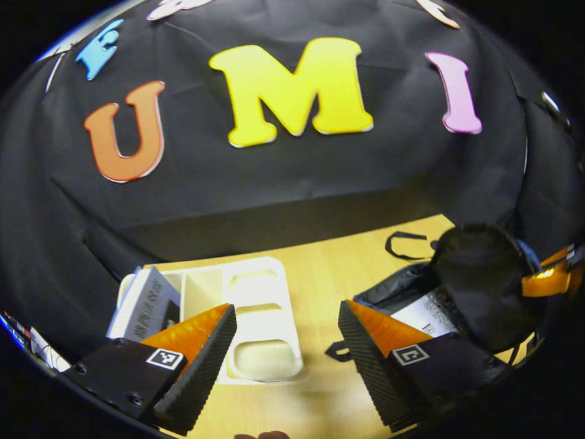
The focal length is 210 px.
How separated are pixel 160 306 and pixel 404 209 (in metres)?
0.68

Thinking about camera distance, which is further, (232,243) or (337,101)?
(232,243)

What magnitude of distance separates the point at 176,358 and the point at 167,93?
0.56 metres

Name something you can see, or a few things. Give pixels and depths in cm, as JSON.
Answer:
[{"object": "book", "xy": [427, 308], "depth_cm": 33.1}]

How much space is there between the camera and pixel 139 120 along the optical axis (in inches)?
14.39

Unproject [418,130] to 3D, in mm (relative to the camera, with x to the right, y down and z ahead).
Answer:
(323, -255, 419)

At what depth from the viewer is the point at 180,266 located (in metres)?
0.61

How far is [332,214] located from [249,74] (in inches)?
18.49

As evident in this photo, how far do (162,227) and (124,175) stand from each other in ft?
0.72

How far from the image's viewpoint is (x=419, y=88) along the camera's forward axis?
34.5cm

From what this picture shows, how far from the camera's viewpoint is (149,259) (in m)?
0.64

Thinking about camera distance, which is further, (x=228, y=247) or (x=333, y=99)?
(x=228, y=247)

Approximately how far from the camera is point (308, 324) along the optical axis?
39.7cm

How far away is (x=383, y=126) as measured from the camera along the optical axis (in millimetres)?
440

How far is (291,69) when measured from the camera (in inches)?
13.97

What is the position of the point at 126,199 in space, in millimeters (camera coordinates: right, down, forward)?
(-501, -68, 487)

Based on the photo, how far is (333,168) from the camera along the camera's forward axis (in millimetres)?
518
